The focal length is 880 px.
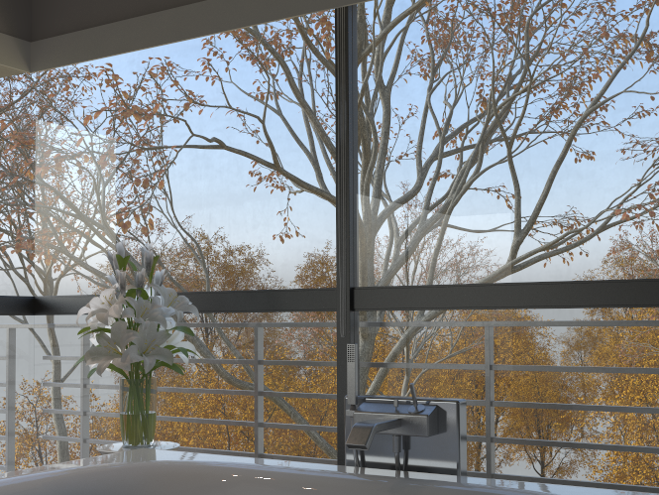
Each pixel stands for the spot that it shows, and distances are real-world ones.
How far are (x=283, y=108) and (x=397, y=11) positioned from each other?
974 mm

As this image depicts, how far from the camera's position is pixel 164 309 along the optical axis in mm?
3337

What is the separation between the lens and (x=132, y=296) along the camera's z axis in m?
3.38

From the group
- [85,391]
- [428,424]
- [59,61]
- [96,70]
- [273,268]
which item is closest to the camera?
[428,424]

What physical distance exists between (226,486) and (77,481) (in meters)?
0.44

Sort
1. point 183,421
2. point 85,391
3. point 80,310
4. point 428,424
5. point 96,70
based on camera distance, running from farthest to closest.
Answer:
point 85,391 > point 183,421 > point 96,70 > point 80,310 > point 428,424

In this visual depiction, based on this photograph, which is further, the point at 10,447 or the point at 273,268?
the point at 10,447

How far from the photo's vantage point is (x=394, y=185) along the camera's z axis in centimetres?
525

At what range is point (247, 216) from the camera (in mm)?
5855

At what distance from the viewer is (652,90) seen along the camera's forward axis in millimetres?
4588

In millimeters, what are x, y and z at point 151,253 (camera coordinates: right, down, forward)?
(-665, 24, 3336)

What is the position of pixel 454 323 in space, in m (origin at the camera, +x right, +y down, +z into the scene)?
(0.92, 0.56, 6.39)

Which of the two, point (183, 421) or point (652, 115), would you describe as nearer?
point (652, 115)

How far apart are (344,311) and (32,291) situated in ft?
110

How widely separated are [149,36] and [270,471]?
221 centimetres

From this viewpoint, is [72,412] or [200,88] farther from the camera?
[72,412]

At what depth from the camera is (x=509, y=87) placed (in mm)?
19136

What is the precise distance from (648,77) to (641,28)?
1.00ft

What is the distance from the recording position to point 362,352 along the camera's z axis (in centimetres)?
1606

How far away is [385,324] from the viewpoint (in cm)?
663

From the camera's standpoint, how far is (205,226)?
5.91 m

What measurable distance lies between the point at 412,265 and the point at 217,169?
1710mm

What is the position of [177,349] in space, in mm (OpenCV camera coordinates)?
(-582, 394, 3412)
